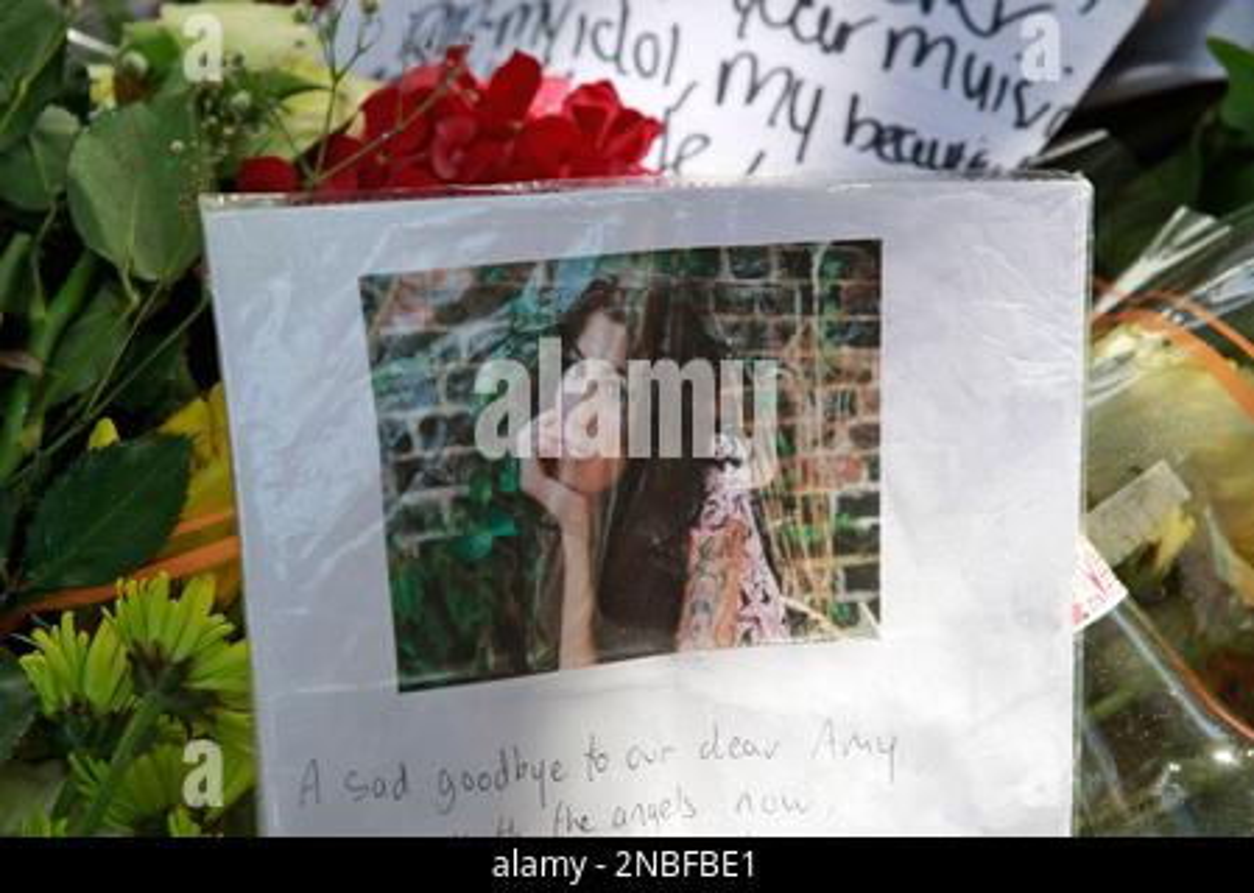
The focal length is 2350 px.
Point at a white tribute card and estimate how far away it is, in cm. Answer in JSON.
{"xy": [657, 506], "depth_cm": 58.9}
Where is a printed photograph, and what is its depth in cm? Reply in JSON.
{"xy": [629, 459], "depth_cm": 58.6}
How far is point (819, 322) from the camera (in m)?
0.59
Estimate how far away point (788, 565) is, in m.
0.60
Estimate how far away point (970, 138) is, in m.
0.81
